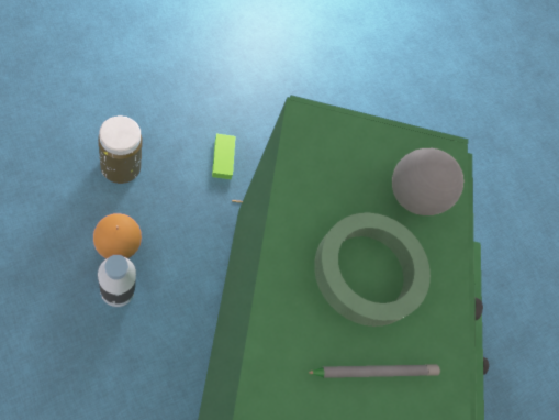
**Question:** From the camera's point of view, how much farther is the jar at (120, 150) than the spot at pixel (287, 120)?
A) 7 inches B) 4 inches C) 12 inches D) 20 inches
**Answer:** A

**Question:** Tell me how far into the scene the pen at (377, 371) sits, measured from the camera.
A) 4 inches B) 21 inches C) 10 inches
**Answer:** B

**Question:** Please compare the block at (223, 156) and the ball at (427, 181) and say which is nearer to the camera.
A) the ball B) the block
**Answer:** A

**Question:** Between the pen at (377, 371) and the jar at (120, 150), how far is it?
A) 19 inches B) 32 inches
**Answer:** A

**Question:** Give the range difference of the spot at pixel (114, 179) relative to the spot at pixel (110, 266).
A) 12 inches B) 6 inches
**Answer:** B

